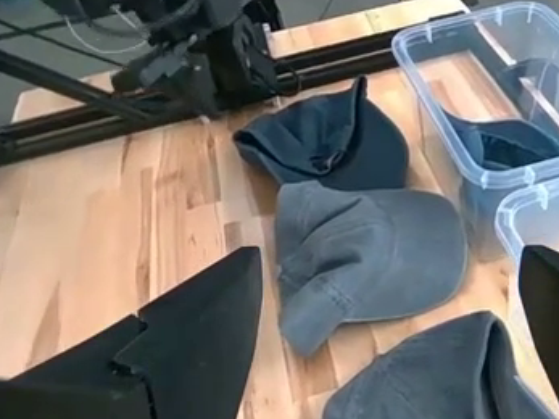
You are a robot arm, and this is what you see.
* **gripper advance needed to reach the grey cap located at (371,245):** 0.347 m
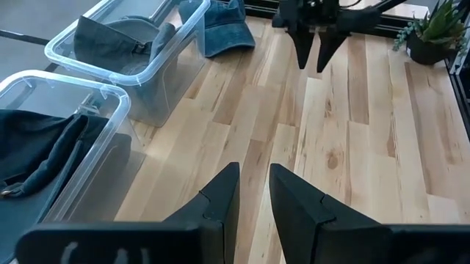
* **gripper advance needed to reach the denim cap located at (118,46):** 0.368 m
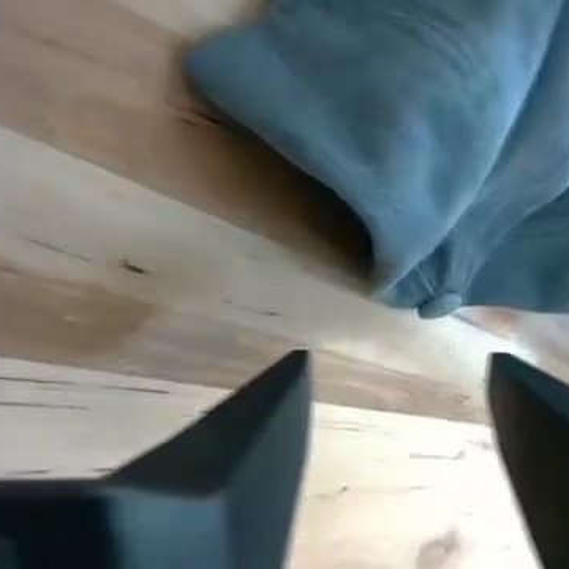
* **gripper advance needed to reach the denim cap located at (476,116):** 0.036 m
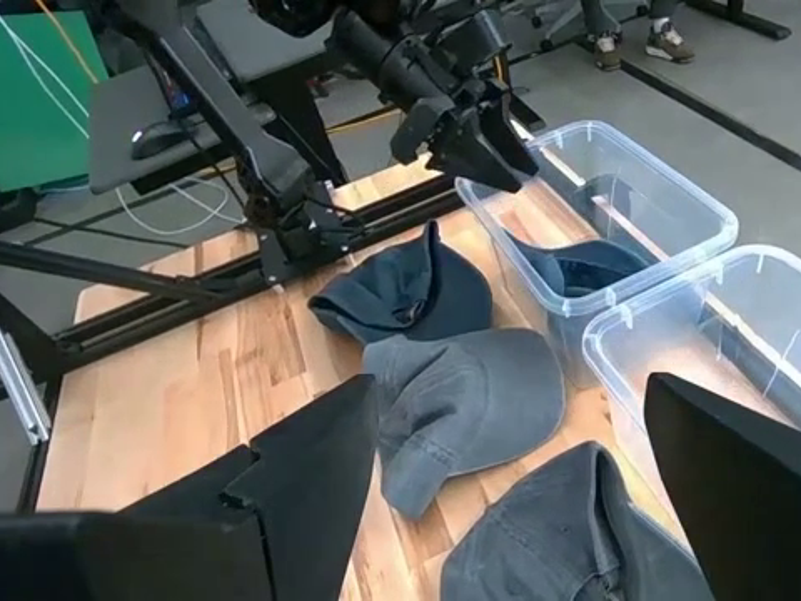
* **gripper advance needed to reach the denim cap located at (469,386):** 0.347 m
